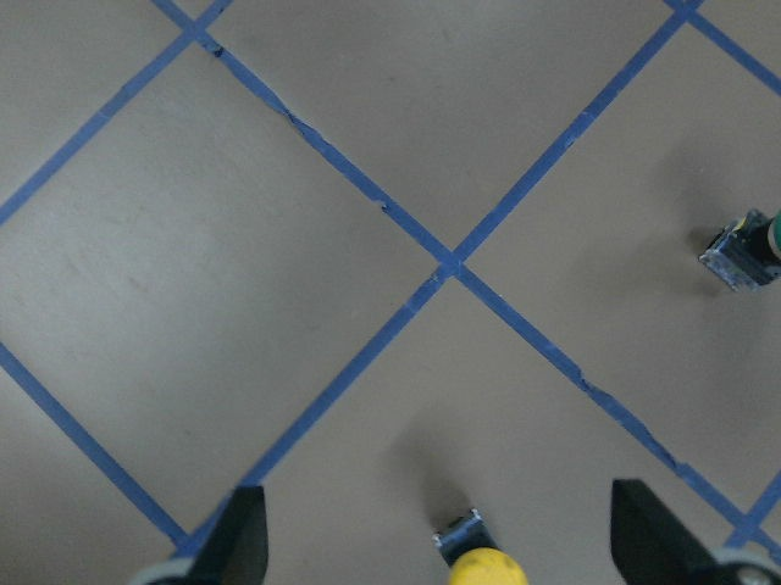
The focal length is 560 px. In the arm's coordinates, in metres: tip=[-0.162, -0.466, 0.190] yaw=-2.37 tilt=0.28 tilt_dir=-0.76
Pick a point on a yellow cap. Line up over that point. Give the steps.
Yellow cap: at (481, 566)
Where the gripper would land: (418, 444)
Gap right in the picture ≈ 0.033 m
Gap up in the picture ≈ -0.062 m
Picture right, in the arm's axes = (cos(yaw), sin(yaw)) = (cos(-2.37), sin(-2.37)) = (-0.717, -0.697)
Picture up, in the arm's axes = (-sin(yaw), cos(yaw)) = (0.697, -0.717)
Move = gap right * picture right + gap up * picture up = 0.033 * (-0.717, -0.697) + (-0.062) * (0.697, -0.717) = (-0.067, 0.021) m
Goal = tip + move = (-0.162, -0.466) + (-0.067, 0.021) = (-0.229, -0.445) m
Distance to move = sqrt((-0.067)^2 + 0.021^2) = 0.070 m
Lined up already (within 0.02 m)? 0.070 >= 0.02, so no
